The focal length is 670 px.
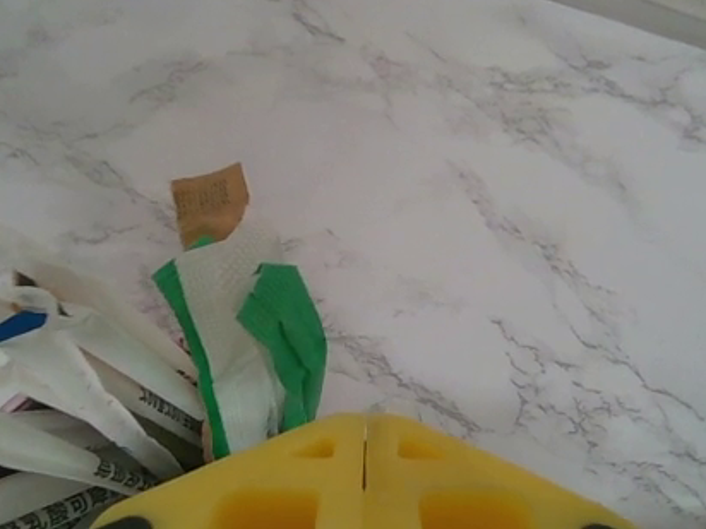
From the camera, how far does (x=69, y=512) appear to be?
0.181m

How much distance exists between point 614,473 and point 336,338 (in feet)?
0.509

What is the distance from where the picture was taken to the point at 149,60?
0.335 metres

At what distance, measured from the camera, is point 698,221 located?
0.362 m

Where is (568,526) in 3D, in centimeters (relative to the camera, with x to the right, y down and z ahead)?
(2.0, 2.5, 6.4)

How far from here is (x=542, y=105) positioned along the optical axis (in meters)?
0.360

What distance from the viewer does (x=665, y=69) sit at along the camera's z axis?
1.224 ft

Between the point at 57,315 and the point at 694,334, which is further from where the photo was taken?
the point at 694,334

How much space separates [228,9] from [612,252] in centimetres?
23.8

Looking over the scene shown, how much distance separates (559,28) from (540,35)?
0.041 ft

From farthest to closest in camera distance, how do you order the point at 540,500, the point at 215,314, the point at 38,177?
1. the point at 38,177
2. the point at 215,314
3. the point at 540,500

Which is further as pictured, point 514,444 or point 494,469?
point 514,444

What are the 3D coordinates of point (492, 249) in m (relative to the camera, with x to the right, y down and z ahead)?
(0.072, -0.008, 0.344)

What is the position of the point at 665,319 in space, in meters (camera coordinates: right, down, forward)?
(0.165, 0.029, 0.351)

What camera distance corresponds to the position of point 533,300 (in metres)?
0.343

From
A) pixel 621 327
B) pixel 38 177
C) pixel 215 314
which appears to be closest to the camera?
pixel 215 314

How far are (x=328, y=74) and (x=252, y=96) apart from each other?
4.1 centimetres

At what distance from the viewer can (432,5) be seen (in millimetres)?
360

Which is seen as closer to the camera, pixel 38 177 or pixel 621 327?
pixel 38 177

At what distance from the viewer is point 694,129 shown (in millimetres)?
370

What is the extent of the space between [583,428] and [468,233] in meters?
0.114

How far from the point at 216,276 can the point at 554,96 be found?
0.301 m

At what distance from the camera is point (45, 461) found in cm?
15.6
